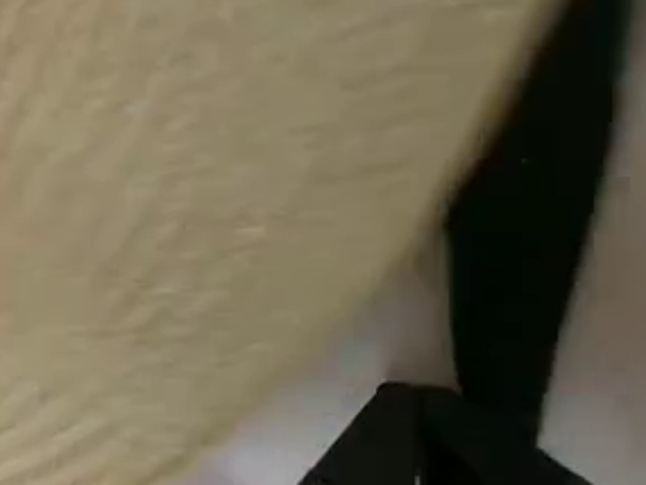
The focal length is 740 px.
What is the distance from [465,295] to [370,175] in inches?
0.87

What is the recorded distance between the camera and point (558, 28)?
3.69 inches

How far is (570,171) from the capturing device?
0.097 meters

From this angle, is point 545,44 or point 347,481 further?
point 545,44

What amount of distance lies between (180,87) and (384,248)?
0.121ft

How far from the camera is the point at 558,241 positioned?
0.324 feet

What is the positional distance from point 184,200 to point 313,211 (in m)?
0.019

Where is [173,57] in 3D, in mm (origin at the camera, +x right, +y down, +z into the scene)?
(-21, -25, 104)

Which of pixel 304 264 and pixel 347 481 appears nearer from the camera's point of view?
pixel 347 481

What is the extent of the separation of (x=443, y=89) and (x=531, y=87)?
12 millimetres

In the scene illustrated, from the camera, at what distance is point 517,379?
0.343 ft

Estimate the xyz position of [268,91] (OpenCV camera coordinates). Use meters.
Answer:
(-0.007, -0.021, 0.104)

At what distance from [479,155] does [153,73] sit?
47 mm

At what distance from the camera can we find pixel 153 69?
0.343ft

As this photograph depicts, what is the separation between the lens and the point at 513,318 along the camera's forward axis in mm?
104

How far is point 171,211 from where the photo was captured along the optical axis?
0.111 m

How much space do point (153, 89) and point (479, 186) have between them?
0.156 feet

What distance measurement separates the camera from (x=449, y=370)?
0.364 ft

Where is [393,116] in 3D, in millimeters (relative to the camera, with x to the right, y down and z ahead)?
(10, -17, 103)

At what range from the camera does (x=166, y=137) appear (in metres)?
0.107
